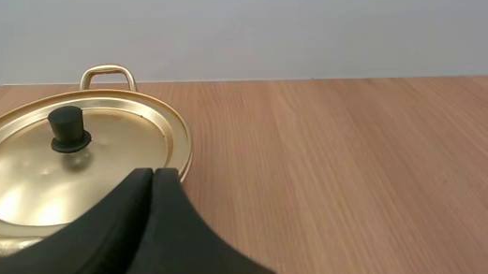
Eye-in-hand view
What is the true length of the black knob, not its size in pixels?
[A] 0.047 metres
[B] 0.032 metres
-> [B] 0.032 metres
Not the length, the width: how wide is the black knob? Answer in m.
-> 0.020 metres.
